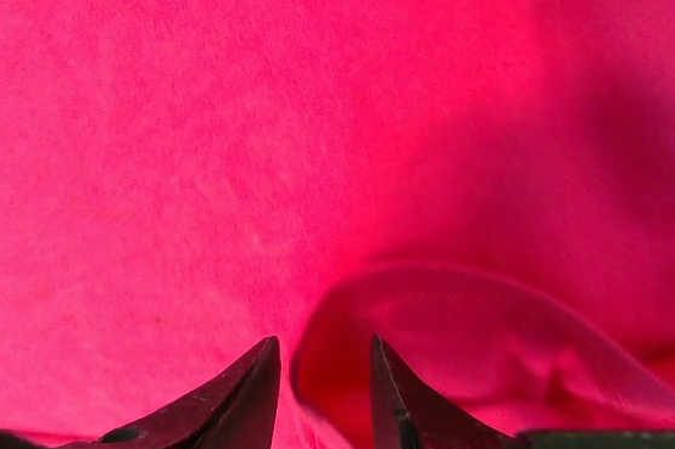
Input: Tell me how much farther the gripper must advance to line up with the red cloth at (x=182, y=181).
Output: 4.7cm.
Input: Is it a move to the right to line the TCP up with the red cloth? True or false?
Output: False.
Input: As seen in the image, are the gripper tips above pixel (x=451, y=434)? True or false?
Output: True.
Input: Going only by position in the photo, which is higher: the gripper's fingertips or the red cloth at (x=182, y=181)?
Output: The red cloth at (x=182, y=181).
